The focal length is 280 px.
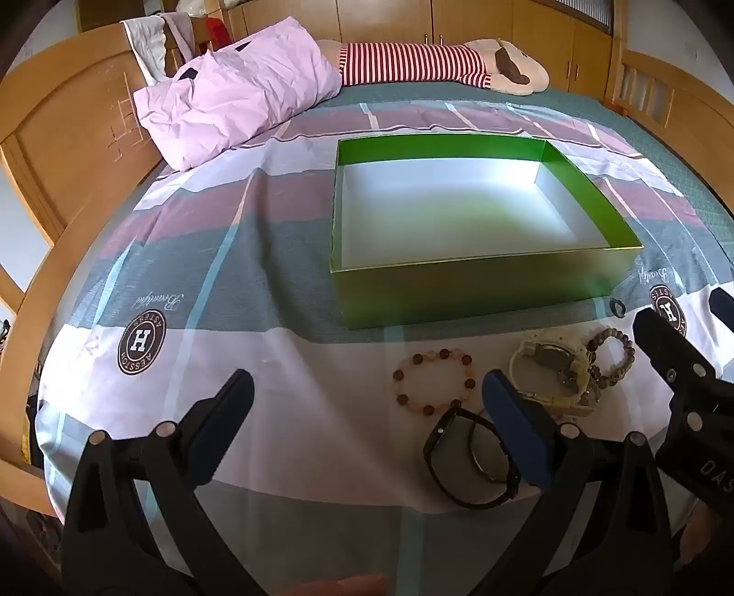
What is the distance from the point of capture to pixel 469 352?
201 mm

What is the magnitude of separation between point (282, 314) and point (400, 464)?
14.7 cm

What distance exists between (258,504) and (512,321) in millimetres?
239

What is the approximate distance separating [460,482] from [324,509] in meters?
0.089

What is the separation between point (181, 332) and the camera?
0.233 m

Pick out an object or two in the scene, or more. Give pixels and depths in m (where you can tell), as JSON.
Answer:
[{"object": "green box", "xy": [481, 275], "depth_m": 0.175}, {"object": "pink bead bracelet", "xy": [433, 383]}, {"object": "black watch", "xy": [472, 463], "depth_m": 0.152}]

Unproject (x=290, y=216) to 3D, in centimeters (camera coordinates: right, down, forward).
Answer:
(-9.2, -9.2, 32.1)

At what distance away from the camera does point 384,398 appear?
18.7cm

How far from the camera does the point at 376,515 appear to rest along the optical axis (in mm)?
137

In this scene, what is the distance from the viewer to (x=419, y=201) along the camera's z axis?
1.034 feet

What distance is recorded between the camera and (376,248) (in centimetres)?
27.3

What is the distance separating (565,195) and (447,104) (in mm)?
438

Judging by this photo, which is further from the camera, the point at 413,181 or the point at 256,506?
the point at 413,181

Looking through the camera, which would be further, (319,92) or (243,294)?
(319,92)

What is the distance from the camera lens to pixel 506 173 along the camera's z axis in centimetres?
31.7

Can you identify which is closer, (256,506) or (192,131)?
(256,506)

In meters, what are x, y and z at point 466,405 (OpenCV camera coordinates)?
(0.069, 0.078, 0.177)

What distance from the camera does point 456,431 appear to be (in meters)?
0.167
